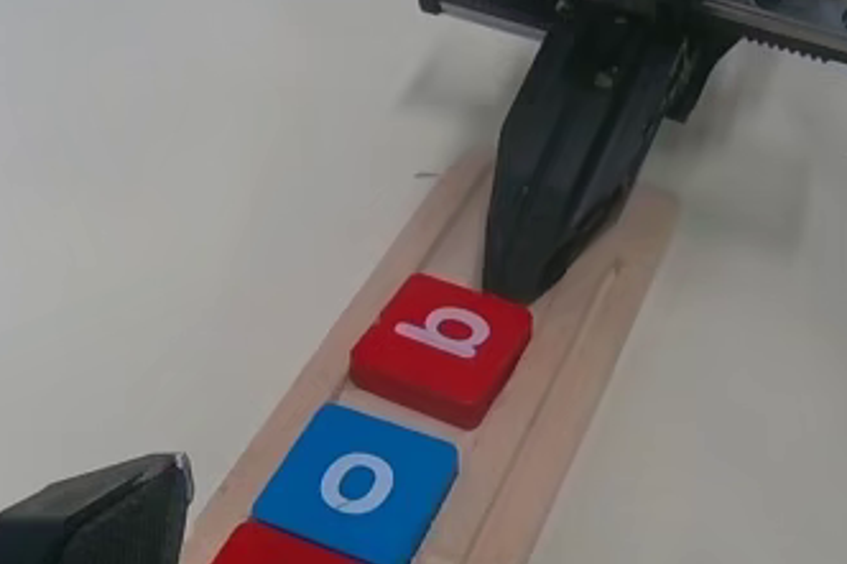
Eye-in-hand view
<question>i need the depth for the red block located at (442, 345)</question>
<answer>21.2 centimetres</answer>
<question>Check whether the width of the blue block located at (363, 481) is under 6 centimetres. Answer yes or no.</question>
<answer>Yes</answer>
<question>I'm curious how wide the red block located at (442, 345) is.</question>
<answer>3.2 centimetres</answer>
